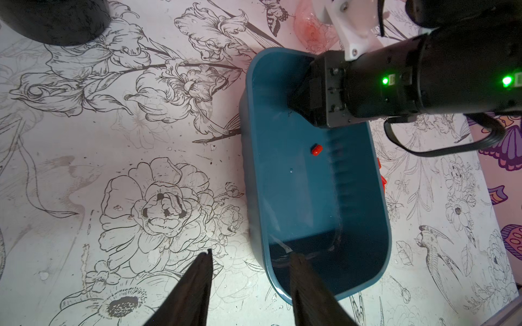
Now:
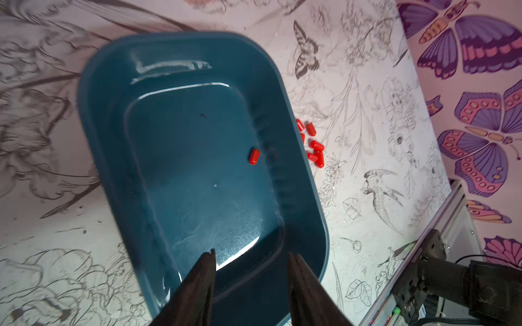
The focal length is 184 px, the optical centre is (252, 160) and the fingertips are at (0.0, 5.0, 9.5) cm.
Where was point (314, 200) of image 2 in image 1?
[382, 208]
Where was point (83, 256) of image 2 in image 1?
[204, 179]
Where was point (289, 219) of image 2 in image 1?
[347, 225]
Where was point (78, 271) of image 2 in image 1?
[199, 188]
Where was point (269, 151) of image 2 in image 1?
[338, 157]
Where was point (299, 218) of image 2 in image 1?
[361, 224]
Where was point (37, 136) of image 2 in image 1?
[207, 93]
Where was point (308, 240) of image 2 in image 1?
[368, 246]
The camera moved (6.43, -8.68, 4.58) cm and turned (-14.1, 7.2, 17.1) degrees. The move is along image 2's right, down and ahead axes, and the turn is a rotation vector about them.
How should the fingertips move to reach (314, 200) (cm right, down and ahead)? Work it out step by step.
Match in image 1: (382, 208)
Lens distortion: small
Without the rotation = (382, 208) rotated by (14.1, -7.2, -17.1) degrees = (350, 127)
Disparity in y = 127 - 200 = -73 px
Pixels from centre = 127 - 160 = -33 px
Depth = (focal length * move down - pixels from centre * move ahead) / disparity = (184 * (-8.68) - (-33) * 4.58) / (-73) = (-1597.12 - (-151.14)) / (-73) = -1445.98 / (-73) = 19.8 cm
Right of the camera: about 6.8 cm
Down from the camera: about 4.0 cm
From the fingertips = (right, down, depth) - fingertips = (6.8, 4.0, 19.8) - (0.0, 5.0, 9.5) = (6.8, -1.0, 10.3) cm
Is that point where the fingertips would close? no
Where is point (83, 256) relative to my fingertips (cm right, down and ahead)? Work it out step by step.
Match in image 1: (204, 179)
Lens distortion: small
Without the rotation = (204, 179) rotated by (14.1, -7.2, -17.1) degrees = (180, 151)
Disparity in y = 151 - 256 = -105 px
Pixels from centre = 151 - 160 = -9 px
Depth = (focal length * move down - pixels from centre * move ahead) / disparity = (184 * (-8.68) - (-9) * 4.58) / (-105) = (-1597.12 - (-41.22)) / (-105) = -1555.9 / (-105) = 14.8 cm
Right of the camera: about -13.6 cm
Down from the camera: about 7.4 cm
From the fingertips = (right, down, depth) - fingertips = (-13.6, 7.4, 14.8) - (0.0, 5.0, 9.5) = (-13.6, 2.4, 5.3) cm
Is that point where the fingertips would close? no
